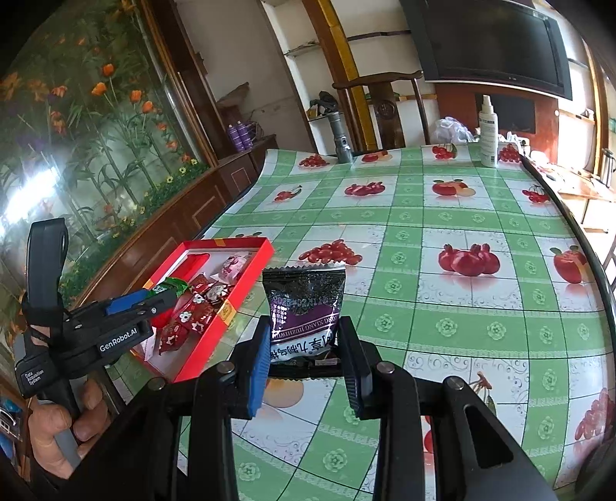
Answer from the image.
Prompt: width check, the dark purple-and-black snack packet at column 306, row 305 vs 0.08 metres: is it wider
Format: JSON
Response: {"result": false}

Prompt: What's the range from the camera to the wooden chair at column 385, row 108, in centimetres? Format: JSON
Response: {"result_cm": 93}

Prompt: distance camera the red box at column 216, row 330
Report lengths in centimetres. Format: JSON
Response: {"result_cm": 28}

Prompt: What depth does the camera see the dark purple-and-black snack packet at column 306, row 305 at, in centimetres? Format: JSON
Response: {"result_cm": 12}

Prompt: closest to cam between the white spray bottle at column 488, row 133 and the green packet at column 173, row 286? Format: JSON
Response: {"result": "green packet"}

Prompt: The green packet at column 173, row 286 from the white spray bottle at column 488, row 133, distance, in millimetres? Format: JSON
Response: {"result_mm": 642}

